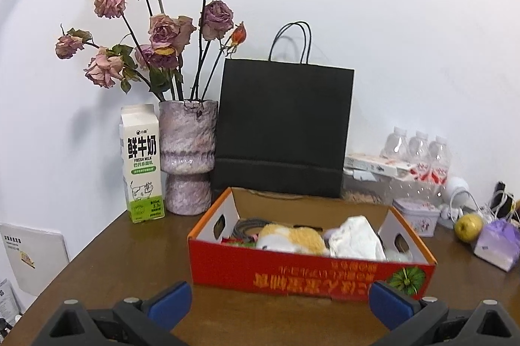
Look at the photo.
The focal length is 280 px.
From where the picture was taken, the small tin is about 554 millimetres away.
The physical width of the black paper bag comes out to 251 millimetres.
The milk carton located at (x=142, y=163) lies at a distance from the red cardboard box located at (x=304, y=273) of about 370 millimetres.
In camera coordinates, the yellow-green fruit has a depth of 525 millimetres.
Of the red cardboard box and the purple packet, the one nearer the lens is the red cardboard box.
Of the white crumpled cloth and the black paper bag, the one farther from the camera is the black paper bag.
The real-world distance between the yellow-green fruit located at (x=468, y=227) and the black paper bag located at (x=282, y=130) is approximately 460 millimetres.
